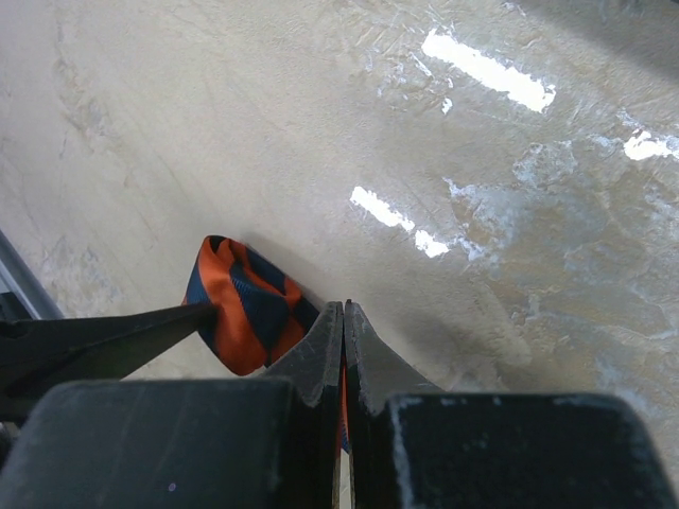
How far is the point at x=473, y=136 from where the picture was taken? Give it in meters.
About 0.155 meters

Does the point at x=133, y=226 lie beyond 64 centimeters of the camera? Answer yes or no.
No

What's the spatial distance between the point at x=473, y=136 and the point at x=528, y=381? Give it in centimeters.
About 9.4 centimeters

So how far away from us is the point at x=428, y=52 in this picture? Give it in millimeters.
About 160 millimeters

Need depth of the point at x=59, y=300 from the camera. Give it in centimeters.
About 36.0 centimeters

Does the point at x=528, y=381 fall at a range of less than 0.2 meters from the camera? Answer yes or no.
Yes

